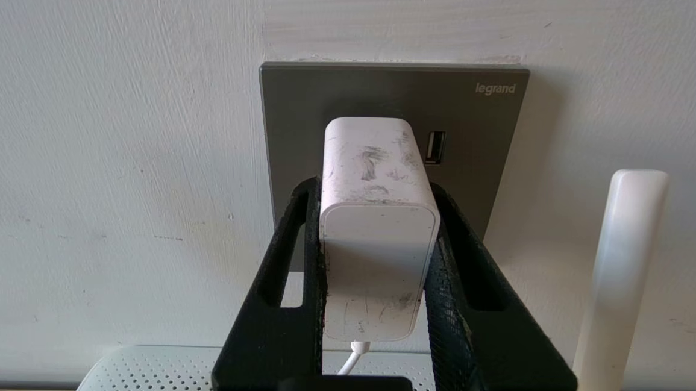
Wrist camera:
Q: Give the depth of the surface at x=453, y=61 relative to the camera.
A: About 137 mm.
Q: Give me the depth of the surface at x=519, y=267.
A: About 183 mm.
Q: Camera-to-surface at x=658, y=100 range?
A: About 147 mm.
